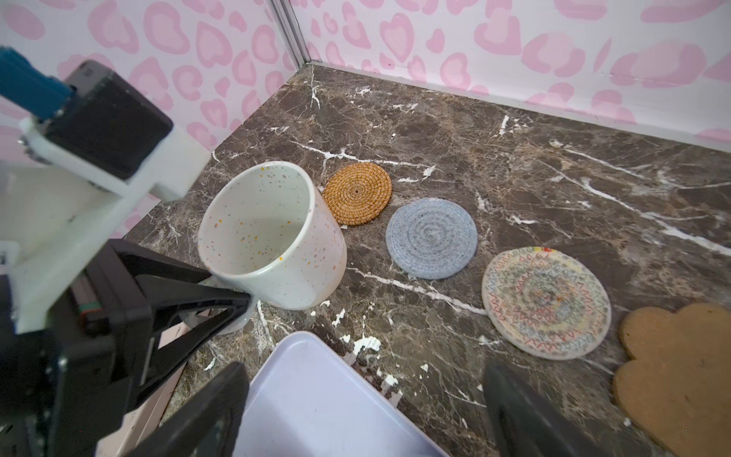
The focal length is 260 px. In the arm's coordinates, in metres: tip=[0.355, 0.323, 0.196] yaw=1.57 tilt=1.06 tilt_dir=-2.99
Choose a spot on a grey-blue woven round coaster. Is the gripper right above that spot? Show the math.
Grey-blue woven round coaster: at (431, 237)
Spot straight below the gripper: (410, 392)
Gap right in the image ≈ 0.043 m
Gap up in the image ≈ 0.151 m
Image right, in the arm's axes = (cos(yaw), sin(yaw)) = (cos(1.57), sin(1.57)) = (0.001, 1.000)
Image up, in the arm's axes = (-sin(yaw), cos(yaw)) = (-1.000, 0.001)
Move = gap right * image right + gap up * image up = 0.043 * (0.001, 1.000) + 0.151 * (-1.000, 0.001) = (-0.151, 0.043) m
New position = tip + move = (0.355, 0.323) + (-0.151, 0.043) = (0.204, 0.366) m
Distance to move = sqrt((-0.151)^2 + 0.043^2) = 0.157 m
Lined up (within 0.02 m)? 0.157 >= 0.02, so no
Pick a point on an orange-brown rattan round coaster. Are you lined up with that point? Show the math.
Orange-brown rattan round coaster: at (358, 193)
Spot straight below the gripper: (410, 392)
Gap right in the image ≈ -0.049 m
Gap up in the image ≈ 0.234 m
Image right, in the arm's axes = (cos(yaw), sin(yaw)) = (cos(1.57), sin(1.57)) = (0.001, 1.000)
Image up, in the arm's axes = (-sin(yaw), cos(yaw)) = (-1.000, 0.001)
Move = gap right * image right + gap up * image up = -0.049 * (0.001, 1.000) + 0.234 * (-1.000, 0.001) = (-0.234, -0.049) m
New position = tip + move = (0.355, 0.323) + (-0.234, -0.049) = (0.121, 0.274) m
Distance to move = sqrt((-0.234)^2 + (-0.049)^2) = 0.239 m
Lined up (within 0.02 m)? 0.239 >= 0.02, so no
